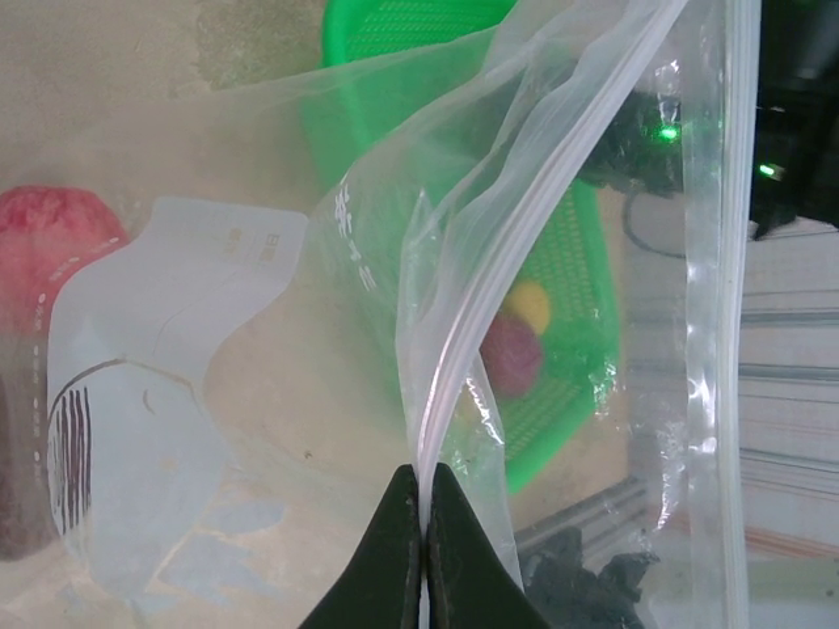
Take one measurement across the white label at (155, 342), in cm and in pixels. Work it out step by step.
Physical span: about 21.7 cm
Edge pixels: (84, 560), (202, 202)
Span in the image = sqrt((202 - 84)^2 + (560 - 202)^2) = 377 px
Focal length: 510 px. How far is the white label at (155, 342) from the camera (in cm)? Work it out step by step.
Distance from the camera = focal length * physical span / span in the image = 510 * 21.7 / 377 = 29.4 cm
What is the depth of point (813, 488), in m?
0.64
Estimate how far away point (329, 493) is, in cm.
37.1
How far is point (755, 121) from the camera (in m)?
0.27
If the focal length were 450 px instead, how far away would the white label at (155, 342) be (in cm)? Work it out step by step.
Distance from the camera = focal length * physical span / span in the image = 450 * 21.7 / 377 = 25.9 cm
